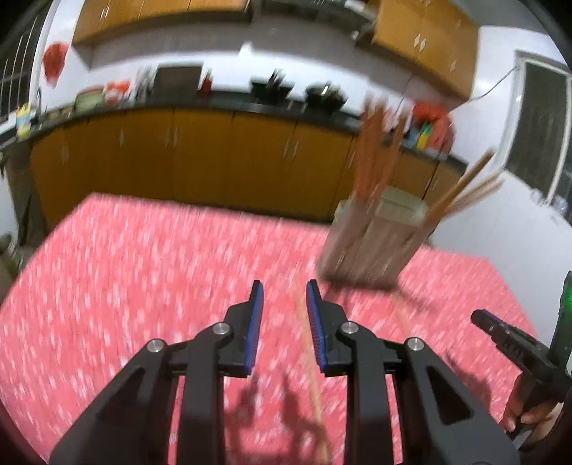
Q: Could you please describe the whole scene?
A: A red and white patterned cloth covers a surface in the foreground, with a pale container holding several brown, stick-like items standing on it and a thin wooden stick lying nearer the camera. Black gripper fingers reach in from the bottom, and part of a hand holding a dark device shows at the right edge. Behind them is a kitchen with brown cabinets and a dark counter holding various items.
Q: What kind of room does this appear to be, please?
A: A kitchen.
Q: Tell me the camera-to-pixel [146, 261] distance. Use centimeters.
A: Around 27.6cm
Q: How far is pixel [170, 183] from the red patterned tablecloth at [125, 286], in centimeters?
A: Around 130.3cm
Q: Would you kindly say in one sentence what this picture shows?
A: A black two-fingered gripper is held over a red and white patterned cloth with a container of brown sticks on it, in a kitchen with brown cabinets.
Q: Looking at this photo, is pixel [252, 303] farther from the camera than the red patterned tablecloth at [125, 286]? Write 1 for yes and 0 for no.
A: 0
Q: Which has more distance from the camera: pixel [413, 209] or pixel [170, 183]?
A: Pixel [170, 183]
